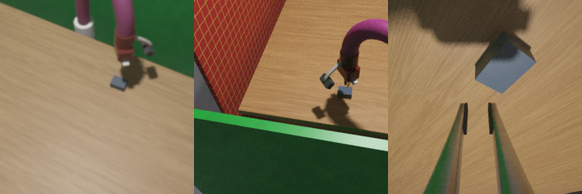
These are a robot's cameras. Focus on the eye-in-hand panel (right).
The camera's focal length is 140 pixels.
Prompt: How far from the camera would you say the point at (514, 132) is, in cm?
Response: 31.9

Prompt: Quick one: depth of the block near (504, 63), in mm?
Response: 157

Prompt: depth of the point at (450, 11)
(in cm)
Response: 14.3

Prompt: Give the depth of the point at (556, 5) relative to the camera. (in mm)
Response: 143

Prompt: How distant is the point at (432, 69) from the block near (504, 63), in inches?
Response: 4.0

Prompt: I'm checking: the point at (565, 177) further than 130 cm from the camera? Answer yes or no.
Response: no

